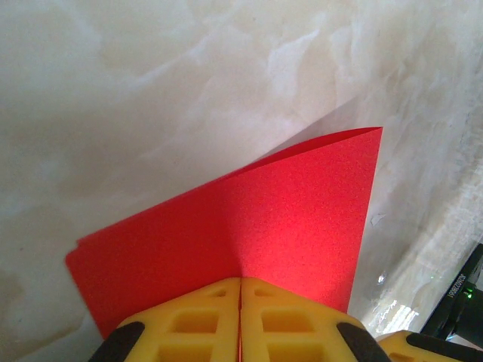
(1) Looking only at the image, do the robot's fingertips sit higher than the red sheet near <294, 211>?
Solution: No.
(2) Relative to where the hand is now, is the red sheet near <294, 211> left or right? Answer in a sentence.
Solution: The red sheet near <294, 211> is positioned to the gripper's right.
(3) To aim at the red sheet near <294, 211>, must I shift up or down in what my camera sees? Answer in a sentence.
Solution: Aiming the end effector at the red sheet near <294, 211> requires, in the camera image, a move up.
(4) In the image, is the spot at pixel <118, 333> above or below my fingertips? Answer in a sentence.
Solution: In the image, the spot at pixel <118, 333> is below the fingertips.
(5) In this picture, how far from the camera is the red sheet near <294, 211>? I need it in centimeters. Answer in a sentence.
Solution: The distance from the camera to the red sheet near <294, 211> is 9.8 centimetres.
